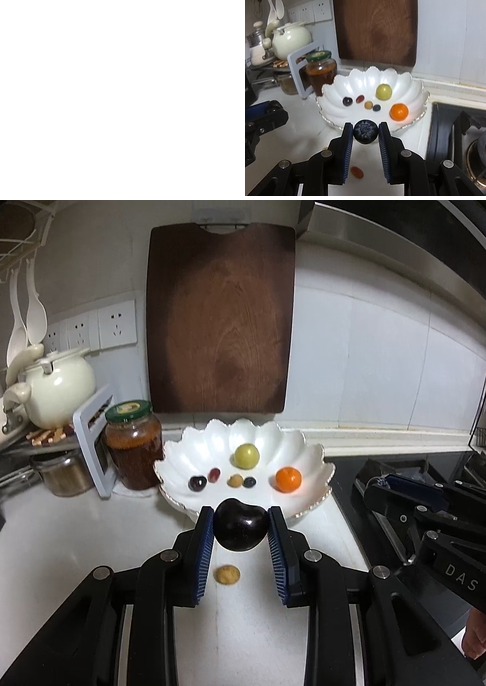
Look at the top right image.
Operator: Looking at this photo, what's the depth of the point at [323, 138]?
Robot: 32.9 centimeters
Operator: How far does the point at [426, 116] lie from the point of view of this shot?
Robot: 35.8 centimeters
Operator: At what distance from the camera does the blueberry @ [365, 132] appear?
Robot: 11.5 centimeters
